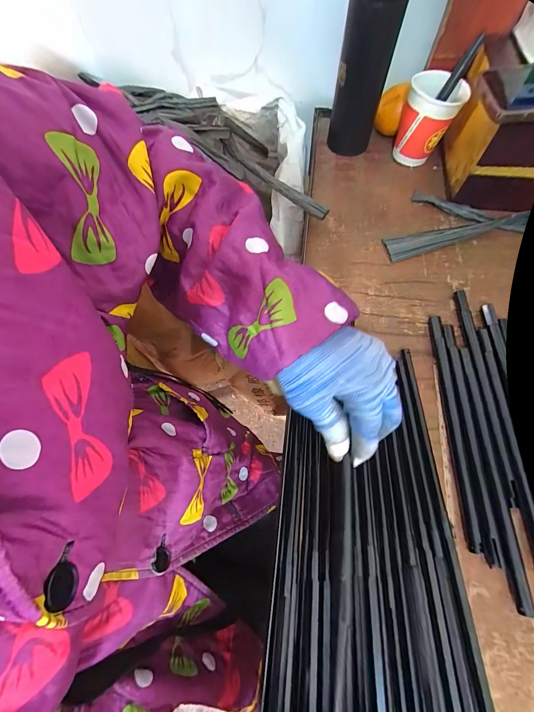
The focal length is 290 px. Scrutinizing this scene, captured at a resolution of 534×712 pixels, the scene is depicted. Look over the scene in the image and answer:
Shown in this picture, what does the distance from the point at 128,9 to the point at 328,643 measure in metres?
0.839

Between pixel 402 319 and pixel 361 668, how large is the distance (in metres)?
0.313

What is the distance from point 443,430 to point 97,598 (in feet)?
1.104

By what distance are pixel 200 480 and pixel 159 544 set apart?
0.064 meters

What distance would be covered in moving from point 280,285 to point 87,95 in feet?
0.594

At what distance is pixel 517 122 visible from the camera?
299 millimetres

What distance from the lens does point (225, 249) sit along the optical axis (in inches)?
7.94

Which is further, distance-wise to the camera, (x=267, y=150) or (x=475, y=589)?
(x=267, y=150)

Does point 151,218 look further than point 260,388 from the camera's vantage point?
No

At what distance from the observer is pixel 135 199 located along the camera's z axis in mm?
202

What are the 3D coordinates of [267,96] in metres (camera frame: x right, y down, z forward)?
(0.001, -0.396, 0.439)

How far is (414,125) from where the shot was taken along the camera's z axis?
39.5 centimetres

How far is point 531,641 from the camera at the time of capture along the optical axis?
9.04 inches

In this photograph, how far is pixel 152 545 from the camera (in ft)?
0.834

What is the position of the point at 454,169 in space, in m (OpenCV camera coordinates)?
(0.268, -0.268, 0.413)

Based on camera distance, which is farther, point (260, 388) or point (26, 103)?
point (260, 388)

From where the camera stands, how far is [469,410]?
30.2 centimetres

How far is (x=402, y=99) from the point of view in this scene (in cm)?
42.0

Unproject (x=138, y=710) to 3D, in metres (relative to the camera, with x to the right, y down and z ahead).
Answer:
(-0.103, 0.284, 0.231)

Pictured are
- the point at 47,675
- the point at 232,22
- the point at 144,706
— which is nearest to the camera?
the point at 47,675

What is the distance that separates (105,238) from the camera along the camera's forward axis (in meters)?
0.190

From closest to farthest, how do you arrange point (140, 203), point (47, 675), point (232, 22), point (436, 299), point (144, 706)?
point (47, 675)
point (140, 203)
point (144, 706)
point (436, 299)
point (232, 22)

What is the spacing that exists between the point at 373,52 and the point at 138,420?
1.728 feet
